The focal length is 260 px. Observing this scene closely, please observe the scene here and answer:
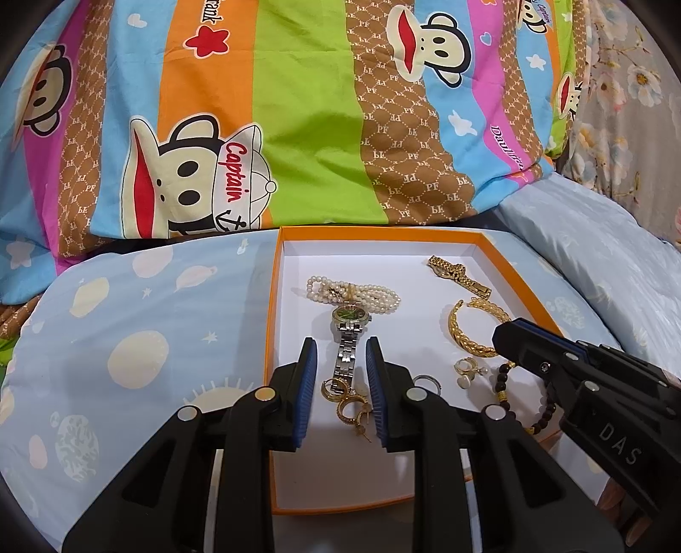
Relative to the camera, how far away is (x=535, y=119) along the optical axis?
444 millimetres

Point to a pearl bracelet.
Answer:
(353, 293)

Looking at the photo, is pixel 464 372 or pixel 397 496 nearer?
pixel 397 496

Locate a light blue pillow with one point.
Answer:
(596, 264)

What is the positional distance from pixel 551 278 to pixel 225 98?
47.6 cm

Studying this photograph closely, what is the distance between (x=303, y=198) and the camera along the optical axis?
1.068 feet

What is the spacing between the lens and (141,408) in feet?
0.358

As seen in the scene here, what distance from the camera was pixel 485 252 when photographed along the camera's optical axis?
0.788ft

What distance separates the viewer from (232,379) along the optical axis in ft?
0.452

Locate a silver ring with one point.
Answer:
(425, 383)

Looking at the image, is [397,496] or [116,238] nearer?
[397,496]

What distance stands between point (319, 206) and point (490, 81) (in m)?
0.505

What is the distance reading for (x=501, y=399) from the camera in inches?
5.29

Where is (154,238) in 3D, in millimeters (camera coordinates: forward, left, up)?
(269, 235, 48)

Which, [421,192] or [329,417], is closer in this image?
[329,417]

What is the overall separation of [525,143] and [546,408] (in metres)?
0.581

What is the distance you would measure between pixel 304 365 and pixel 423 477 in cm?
5.9

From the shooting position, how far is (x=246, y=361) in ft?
0.487

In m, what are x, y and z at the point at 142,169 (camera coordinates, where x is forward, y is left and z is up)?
(0.239, 0.248, 0.134)

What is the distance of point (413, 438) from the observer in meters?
0.065

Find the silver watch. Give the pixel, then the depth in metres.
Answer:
[349, 340], 0.163 metres

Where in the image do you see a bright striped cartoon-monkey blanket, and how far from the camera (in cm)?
(297, 127), 29.6 cm
